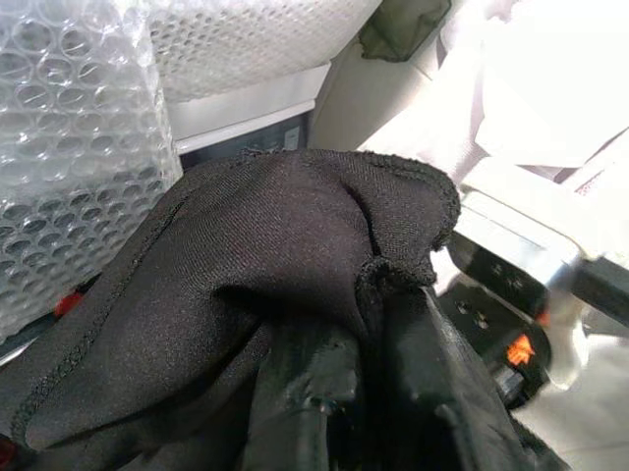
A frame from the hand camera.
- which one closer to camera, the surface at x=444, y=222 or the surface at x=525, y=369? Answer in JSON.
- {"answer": "surface at x=444, y=222"}
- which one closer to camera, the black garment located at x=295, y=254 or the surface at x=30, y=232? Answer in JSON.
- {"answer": "black garment located at x=295, y=254"}
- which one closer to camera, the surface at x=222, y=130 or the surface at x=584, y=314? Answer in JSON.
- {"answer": "surface at x=584, y=314"}
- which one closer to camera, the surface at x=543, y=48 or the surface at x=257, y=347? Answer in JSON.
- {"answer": "surface at x=257, y=347"}
